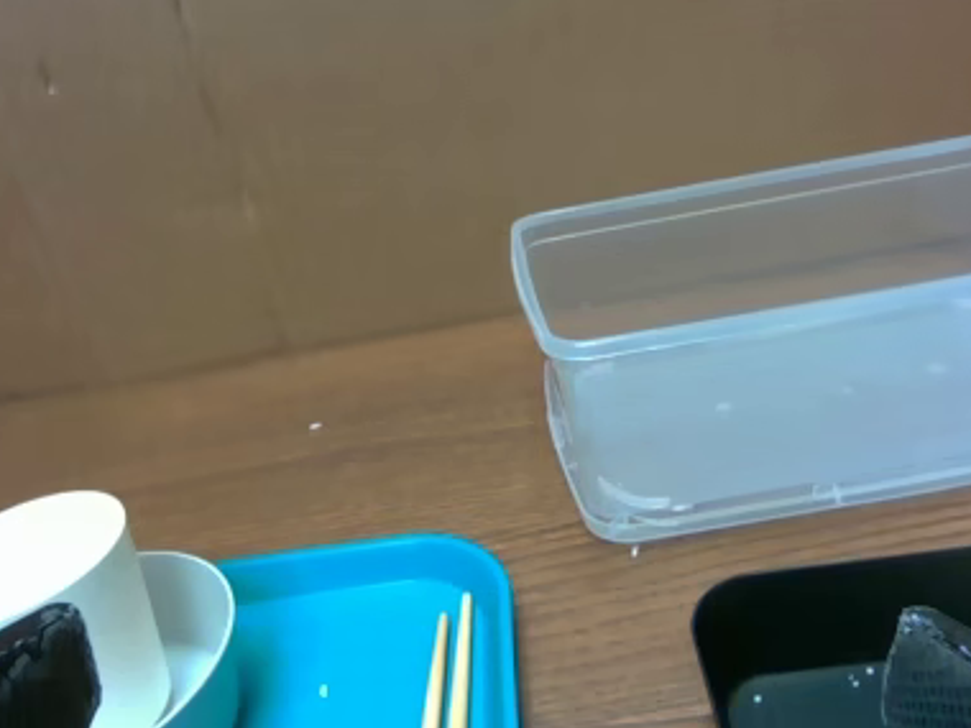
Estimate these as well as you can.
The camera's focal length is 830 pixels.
1. You're trying to reach the teal tray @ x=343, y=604. Move left or right?
left
2. You're trying to reach the cup. Move left or right?
left
3. What's the z-distance of the cup from the camera?
29.1 cm
